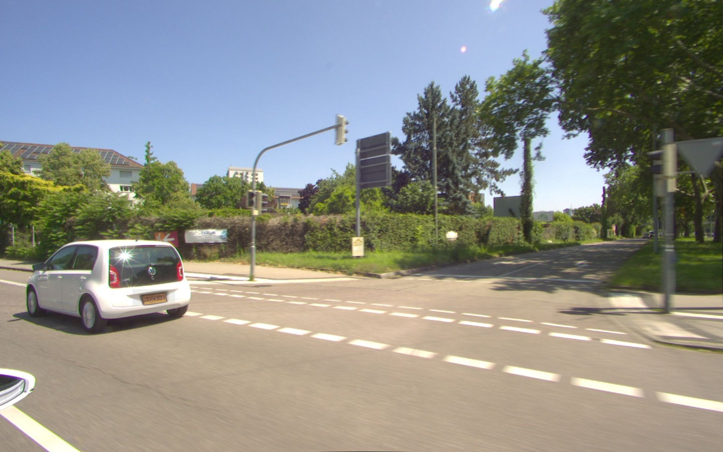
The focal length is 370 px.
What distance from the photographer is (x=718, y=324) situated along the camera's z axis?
651 cm

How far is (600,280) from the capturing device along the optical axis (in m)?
12.4

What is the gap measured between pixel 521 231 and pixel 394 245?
2216cm

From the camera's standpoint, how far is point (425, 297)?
9.59m

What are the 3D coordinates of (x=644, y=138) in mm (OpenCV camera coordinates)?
(24270, -7810, 31732)

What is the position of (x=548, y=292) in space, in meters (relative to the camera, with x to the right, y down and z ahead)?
(5.07, 1.57, 10.06)

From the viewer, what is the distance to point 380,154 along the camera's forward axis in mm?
17087

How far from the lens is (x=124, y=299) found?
5629 millimetres

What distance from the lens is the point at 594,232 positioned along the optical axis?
67267mm

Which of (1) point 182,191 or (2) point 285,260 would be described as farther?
(1) point 182,191

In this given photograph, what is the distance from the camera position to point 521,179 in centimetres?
4058

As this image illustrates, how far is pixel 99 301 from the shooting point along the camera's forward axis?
19.6 feet

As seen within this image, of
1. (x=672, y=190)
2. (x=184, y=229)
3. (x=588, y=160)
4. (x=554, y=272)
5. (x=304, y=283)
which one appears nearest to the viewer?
(x=672, y=190)

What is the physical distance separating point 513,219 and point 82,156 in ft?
198

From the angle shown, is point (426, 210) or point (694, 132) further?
point (426, 210)

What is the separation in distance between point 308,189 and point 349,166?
101ft

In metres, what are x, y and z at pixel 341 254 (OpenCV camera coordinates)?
(-1.10, 1.12, 20.07)

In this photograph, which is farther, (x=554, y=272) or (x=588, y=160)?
(x=588, y=160)

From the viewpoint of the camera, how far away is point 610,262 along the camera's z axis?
63.6 ft

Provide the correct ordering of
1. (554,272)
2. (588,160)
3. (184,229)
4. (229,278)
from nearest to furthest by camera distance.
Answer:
(229,278)
(554,272)
(184,229)
(588,160)

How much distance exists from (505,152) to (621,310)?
48.9 feet

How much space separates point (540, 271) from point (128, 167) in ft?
249

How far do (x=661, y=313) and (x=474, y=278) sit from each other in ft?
21.5
